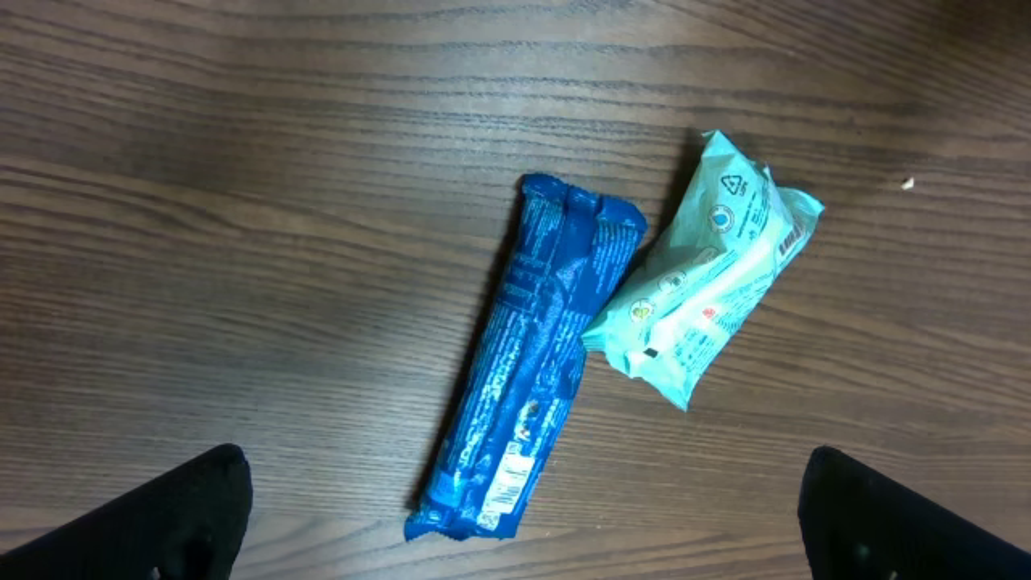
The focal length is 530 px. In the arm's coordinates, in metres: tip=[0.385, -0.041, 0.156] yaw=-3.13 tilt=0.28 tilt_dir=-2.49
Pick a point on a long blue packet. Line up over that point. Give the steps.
Long blue packet: pixel (582, 226)
Spot straight below the gripper: (438, 265)
Offset right in the image: about 0.063 m
Offset up in the image: about 0.020 m
Image right, in the arm's axes = (cos(yaw), sin(yaw)) = (cos(-3.13), sin(-3.13)) = (-1.000, -0.012)
Image up, in the arm's axes = (-sin(yaw), cos(yaw)) = (0.012, -1.000)
Move = offset right * image right + offset up * image up = 0.063 * (-1.000, -0.012) + 0.020 * (0.012, -1.000) = (-0.063, -0.021) m
New position = tip + move = (0.385, -0.041) + (-0.063, -0.021) = (0.322, -0.062) m
Distance to move = sqrt((-0.063)^2 + (-0.021)^2) = 0.066 m
Lined up before the move (within 0.02 m)? 0.066 >= 0.02, so no
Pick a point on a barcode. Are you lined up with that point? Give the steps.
Barcode: pixel (793, 239)
Spot straight below the gripper: (438, 265)
Offset right in the image: about 0.166 m
Offset up in the image: about 0.014 m
Image right, in the arm's axes = (cos(yaw), sin(yaw)) = (cos(-3.13), sin(-3.13)) = (-1.000, -0.012)
Image up, in the arm's axes = (-sin(yaw), cos(yaw)) = (0.012, -1.000)
Move = offset right * image right + offset up * image up = 0.166 * (-1.000, -0.012) + 0.014 * (0.012, -1.000) = (-0.166, -0.016) m
New position = tip + move = (0.385, -0.041) + (-0.166, -0.016) = (0.219, -0.057) m
Distance to move = sqrt((-0.166)^2 + (-0.016)^2) = 0.167 m
Lined up (within 0.02 m)? 0.167 >= 0.02, so no
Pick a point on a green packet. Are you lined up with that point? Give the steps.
Green packet: pixel (735, 236)
Spot straight below the gripper: (438, 265)
Offset right in the image: about 0.129 m
Offset up in the image: about 0.018 m
Image right, in the arm's axes = (cos(yaw), sin(yaw)) = (cos(-3.13), sin(-3.13)) = (-1.000, -0.012)
Image up, in the arm's axes = (-sin(yaw), cos(yaw)) = (0.012, -1.000)
Move = offset right * image right + offset up * image up = 0.129 * (-1.000, -0.012) + 0.018 * (0.012, -1.000) = (-0.129, -0.020) m
New position = tip + move = (0.385, -0.041) + (-0.129, -0.020) = (0.256, -0.061) m
Distance to move = sqrt((-0.129)^2 + (-0.020)^2) = 0.131 m
Lined up (within 0.02 m)? 0.131 >= 0.02, so no
